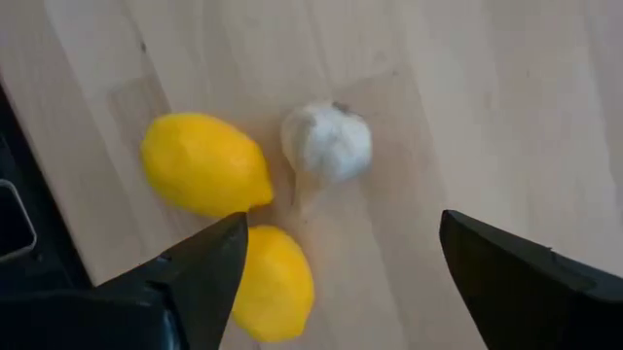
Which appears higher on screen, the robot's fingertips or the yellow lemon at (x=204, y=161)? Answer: The yellow lemon at (x=204, y=161) is higher in the photo.
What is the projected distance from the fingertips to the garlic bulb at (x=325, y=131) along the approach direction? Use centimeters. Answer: 5.0 centimeters in the pointing direction.
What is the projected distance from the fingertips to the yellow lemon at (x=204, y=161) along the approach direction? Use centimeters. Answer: 4.7 centimeters in the pointing direction.
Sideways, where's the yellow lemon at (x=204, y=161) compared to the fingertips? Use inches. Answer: Looks like 2.4 inches to the left.
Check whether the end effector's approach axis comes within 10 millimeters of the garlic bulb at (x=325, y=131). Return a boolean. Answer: false
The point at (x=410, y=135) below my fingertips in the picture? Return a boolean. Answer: False.
